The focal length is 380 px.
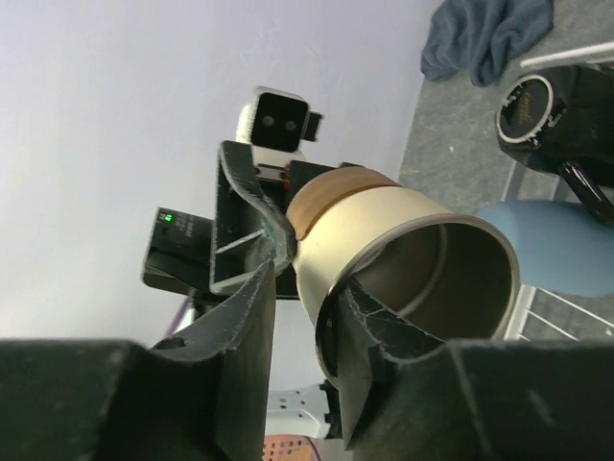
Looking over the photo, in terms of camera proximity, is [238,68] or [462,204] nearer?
[462,204]

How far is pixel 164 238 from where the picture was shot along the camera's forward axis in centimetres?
29.1

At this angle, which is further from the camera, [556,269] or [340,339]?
[556,269]

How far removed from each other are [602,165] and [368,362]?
0.897 feet

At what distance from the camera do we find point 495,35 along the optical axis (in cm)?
49.0

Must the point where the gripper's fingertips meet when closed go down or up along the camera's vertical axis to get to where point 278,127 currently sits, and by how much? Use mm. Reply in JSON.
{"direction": "up", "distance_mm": 96}

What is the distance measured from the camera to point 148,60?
0.650m

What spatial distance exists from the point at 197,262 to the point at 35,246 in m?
0.576

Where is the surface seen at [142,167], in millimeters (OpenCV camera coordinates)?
(-307, -120, 698)

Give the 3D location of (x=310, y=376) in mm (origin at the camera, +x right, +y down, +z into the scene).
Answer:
(9, 358, 930)

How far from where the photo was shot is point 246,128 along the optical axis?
0.284 meters

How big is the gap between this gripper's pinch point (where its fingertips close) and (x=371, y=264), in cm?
4.8

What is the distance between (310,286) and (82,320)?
2.572 ft

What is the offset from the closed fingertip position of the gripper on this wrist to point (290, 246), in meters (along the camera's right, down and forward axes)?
(-0.005, -0.011, 0.012)

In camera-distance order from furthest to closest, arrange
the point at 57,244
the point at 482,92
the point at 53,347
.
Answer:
the point at 57,244 > the point at 482,92 > the point at 53,347

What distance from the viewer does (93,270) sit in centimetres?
73.2

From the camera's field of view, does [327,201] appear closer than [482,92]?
Yes

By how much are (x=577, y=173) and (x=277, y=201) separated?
20.9 centimetres

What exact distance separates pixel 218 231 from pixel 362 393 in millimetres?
168

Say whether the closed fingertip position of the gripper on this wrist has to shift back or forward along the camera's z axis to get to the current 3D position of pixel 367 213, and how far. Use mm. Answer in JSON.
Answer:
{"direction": "back", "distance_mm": 18}

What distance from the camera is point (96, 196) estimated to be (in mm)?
693

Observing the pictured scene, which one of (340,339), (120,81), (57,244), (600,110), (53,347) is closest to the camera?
(53,347)

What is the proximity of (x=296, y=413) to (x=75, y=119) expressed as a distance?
0.612m

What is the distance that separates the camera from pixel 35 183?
26.15 inches

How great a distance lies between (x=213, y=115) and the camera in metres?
0.701

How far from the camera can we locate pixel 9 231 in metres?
0.677

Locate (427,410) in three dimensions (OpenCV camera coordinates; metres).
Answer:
(0.015, 0.022, 0.047)
